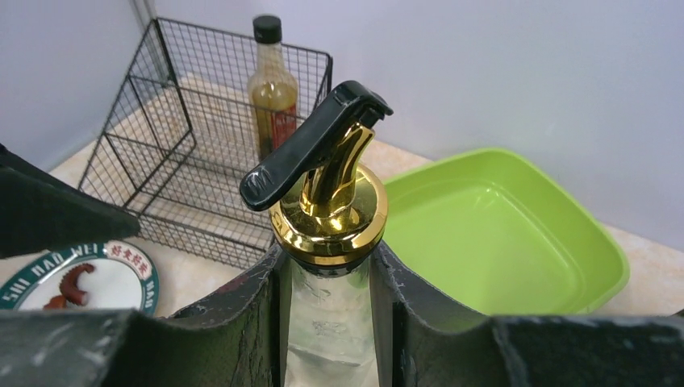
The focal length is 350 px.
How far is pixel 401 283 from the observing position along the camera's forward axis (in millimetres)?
94

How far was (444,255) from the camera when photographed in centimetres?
54.0

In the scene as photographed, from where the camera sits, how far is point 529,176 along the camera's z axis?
0.57 m

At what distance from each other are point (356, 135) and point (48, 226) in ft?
0.73

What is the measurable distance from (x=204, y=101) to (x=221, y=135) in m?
0.13

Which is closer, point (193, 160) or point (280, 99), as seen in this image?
point (280, 99)

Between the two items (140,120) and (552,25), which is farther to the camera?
(140,120)

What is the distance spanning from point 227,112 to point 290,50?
0.616 ft

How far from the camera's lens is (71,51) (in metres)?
0.62

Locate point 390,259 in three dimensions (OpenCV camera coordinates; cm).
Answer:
(1.6, 2.1, 11.4)

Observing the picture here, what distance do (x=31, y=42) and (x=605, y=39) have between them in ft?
2.77

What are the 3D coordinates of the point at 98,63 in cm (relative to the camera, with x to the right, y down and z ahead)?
(-47.4, -25.8, 67.0)

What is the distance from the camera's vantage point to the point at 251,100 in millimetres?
450

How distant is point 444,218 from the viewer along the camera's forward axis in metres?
0.58

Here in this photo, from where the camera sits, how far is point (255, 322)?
7.4cm

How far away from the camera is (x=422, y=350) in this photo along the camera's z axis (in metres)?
0.06

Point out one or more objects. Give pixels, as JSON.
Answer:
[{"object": "glass bottle", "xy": [329, 218]}]
